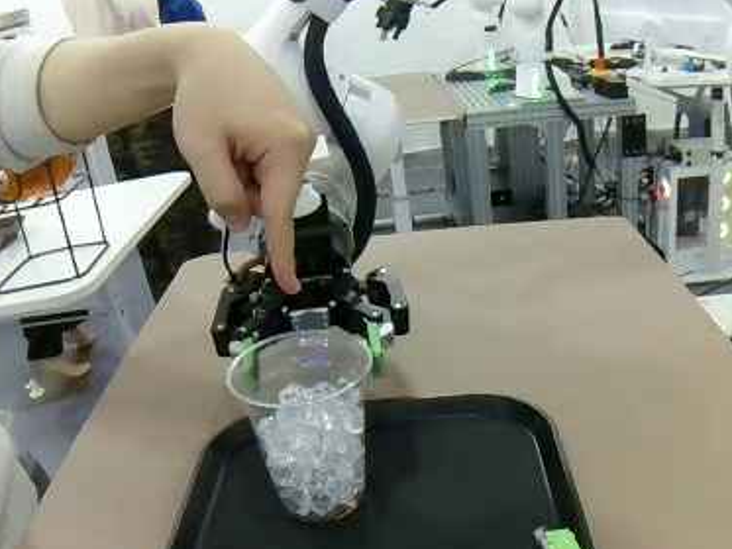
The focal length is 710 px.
(1) Could you figure out which of the point at x=521, y=314 and the point at x=171, y=149 is farther away? Reply in plain English.
Solution: The point at x=171, y=149 is deeper.
(2) How much is the distance from the point at x=395, y=346 to the point at x=470, y=306, in metres? Reply in plain English.
Solution: About 0.101 m, straight-line.
(3) Compute the depth of the point at x=470, y=306 in camera coordinates. Give it in metres. Reply in plain English.
Solution: Somewhere near 0.714 m.
(4) What's the distance to the point at x=77, y=302 from the camera position, in metres? Reply in plain English.
Solution: That's 0.879 m.
(5) The point at x=731, y=485 is how far from the camera, in metres? Reply in plain English.
Solution: 0.430 m from the camera.
(6) What's the z-distance of the point at x=395, y=346 from the camera, in metres? Reply in plain English.
Solution: That's 0.659 m.
(7) Give me the direct distance from the point at x=460, y=448 to the point at x=77, y=302. Give it in metres. Reply in plain English.
Solution: I'd say 0.587 m.
